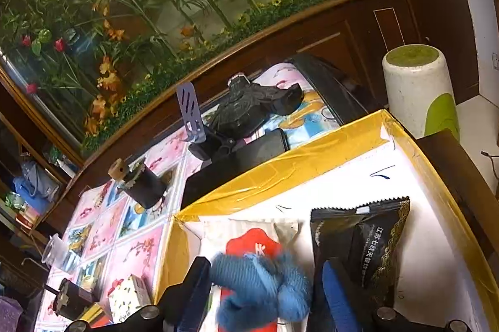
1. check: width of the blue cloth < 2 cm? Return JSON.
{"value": false}
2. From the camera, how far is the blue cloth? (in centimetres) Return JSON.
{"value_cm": 13.1}
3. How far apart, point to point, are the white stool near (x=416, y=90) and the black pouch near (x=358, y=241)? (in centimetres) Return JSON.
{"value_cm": 92.1}
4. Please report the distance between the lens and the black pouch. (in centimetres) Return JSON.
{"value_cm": 14.4}
